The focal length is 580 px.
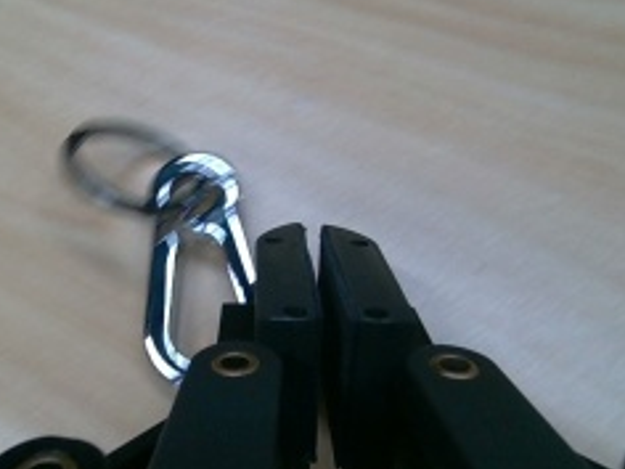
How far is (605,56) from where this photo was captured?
0.141m

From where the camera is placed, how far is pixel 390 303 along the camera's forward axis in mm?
79

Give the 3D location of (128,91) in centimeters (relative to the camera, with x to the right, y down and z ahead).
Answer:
(-4.5, -3.5, 13.7)

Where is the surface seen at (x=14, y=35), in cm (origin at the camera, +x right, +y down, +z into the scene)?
(-7.8, -5.2, 14.6)

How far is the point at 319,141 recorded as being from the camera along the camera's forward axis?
0.130 m

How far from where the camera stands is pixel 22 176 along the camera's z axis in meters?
0.126

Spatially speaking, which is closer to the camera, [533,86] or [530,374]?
[530,374]

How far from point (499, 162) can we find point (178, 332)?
0.076 m

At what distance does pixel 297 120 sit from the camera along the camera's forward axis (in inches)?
5.25

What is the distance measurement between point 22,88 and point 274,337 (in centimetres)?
10.4

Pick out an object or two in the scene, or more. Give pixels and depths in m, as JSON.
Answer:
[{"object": "carabiner", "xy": [181, 276], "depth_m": 0.115}]

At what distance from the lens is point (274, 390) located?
2.57 inches

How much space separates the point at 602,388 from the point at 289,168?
7.4 centimetres

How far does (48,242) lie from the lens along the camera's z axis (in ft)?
0.389

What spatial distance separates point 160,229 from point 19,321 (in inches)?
1.32

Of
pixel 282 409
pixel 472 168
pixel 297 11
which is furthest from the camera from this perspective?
pixel 297 11

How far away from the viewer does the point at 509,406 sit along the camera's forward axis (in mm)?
65

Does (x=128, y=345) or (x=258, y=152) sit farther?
(x=258, y=152)
